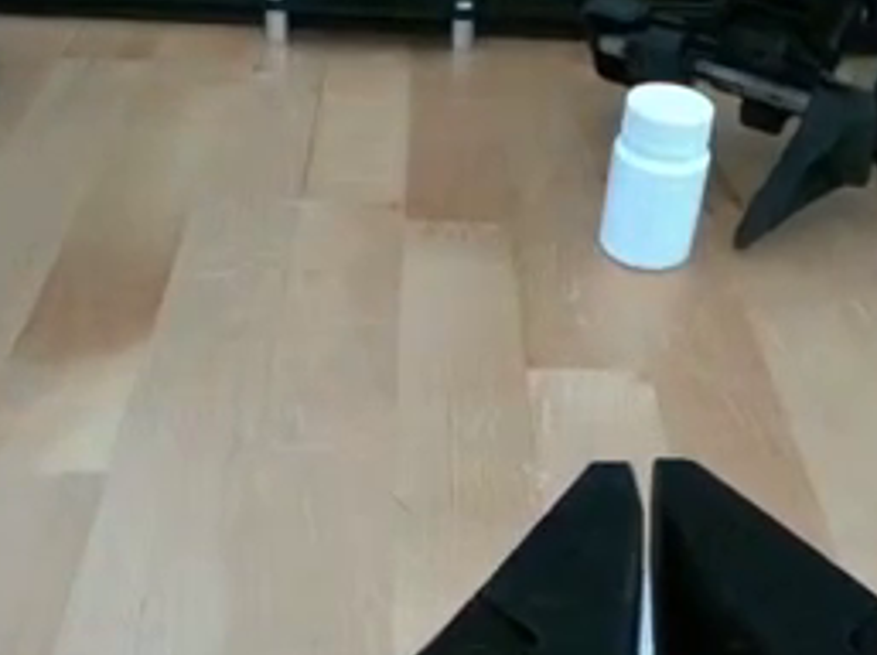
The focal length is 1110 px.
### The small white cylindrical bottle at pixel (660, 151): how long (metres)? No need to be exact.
0.08

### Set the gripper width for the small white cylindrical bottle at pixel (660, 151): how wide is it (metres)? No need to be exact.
0.04

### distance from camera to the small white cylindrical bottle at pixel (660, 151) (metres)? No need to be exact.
0.44

